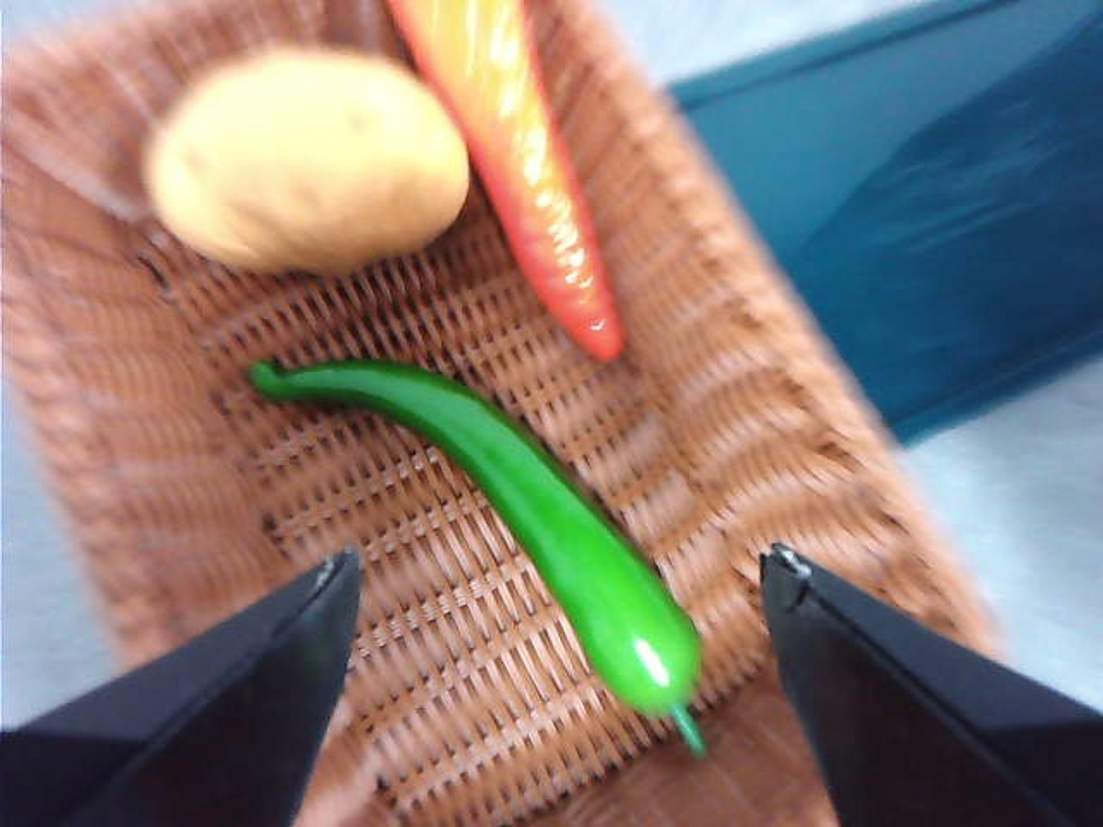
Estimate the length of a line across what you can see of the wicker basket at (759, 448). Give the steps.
True size: about 22.9 cm
Edge pixels: (28, 413), (869, 413)
Apparent size = 869 - 28 = 841 px
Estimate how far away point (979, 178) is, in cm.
32.8
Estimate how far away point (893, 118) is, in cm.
33.3
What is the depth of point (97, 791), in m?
0.07
